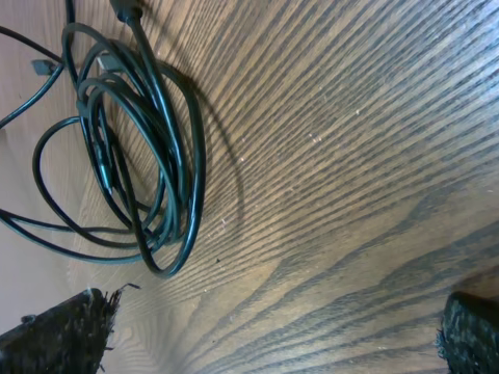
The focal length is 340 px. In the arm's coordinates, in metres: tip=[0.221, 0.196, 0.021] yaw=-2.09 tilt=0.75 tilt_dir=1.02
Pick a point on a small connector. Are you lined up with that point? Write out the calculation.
Small connector: at (43, 65)
Spot straight below the gripper: (351, 255)
Error right in the picture ≈ -0.367 m
Error up in the picture ≈ 0.046 m
Picture right, in the arm's axes = (cos(yaw), sin(yaw)) = (cos(-2.09), sin(-2.09)) = (-0.496, -0.868)
Picture up, in the arm's axes = (-sin(yaw), cos(yaw)) = (0.868, -0.496)
Move = error right · picture right + error up · picture up = -0.367 · (-0.496, -0.868) + 0.046 · (0.868, -0.496) = (0.222, 0.296) m
Target = tip + move = (0.221, 0.196) + (0.222, 0.296) = (0.443, 0.492) m
Distance to move = √(0.222² + 0.296²) = 0.370 m
Lined up (within 0.02 m)? 0.370 ≥ 0.02, so no
